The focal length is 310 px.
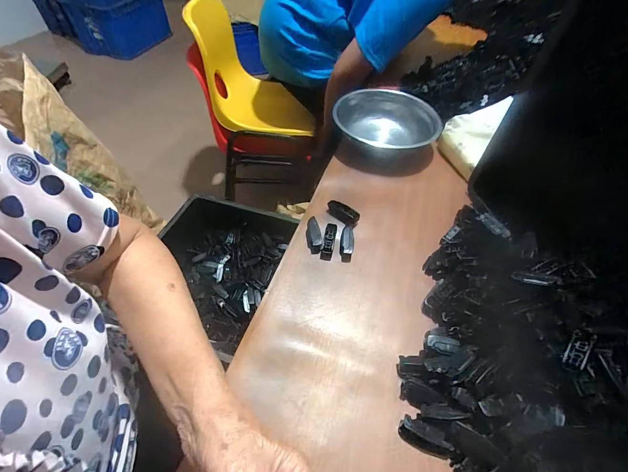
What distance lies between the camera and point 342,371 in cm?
34.7

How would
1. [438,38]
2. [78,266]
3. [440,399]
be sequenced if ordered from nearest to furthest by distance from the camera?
[78,266] → [440,399] → [438,38]

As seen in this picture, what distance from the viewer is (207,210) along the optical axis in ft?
3.048

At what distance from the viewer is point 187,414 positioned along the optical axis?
0.228m

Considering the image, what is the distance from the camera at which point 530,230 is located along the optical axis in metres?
0.431

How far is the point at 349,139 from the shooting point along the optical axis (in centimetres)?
59.2

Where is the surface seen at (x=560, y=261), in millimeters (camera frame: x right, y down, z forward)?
(305, 31, 378)

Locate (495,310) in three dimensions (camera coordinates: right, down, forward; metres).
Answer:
(0.201, 0.083, 0.338)

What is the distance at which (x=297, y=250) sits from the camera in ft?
1.481

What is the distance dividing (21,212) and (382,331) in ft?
1.171

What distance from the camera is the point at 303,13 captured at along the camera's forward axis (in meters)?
0.772

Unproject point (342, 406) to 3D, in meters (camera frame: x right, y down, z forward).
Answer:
(0.030, 0.181, 0.323)

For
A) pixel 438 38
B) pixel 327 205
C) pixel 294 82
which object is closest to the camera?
pixel 327 205

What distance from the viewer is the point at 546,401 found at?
0.290 m

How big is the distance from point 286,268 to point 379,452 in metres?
0.236

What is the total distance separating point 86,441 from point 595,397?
1.472 feet

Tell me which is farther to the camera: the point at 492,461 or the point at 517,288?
the point at 517,288

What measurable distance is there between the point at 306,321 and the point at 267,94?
1031mm

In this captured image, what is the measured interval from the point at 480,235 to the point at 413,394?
0.805 feet

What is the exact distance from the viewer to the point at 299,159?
108.4 centimetres

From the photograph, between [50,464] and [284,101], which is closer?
[50,464]

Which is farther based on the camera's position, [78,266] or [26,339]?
[78,266]

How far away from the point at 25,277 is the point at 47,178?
7.3 centimetres
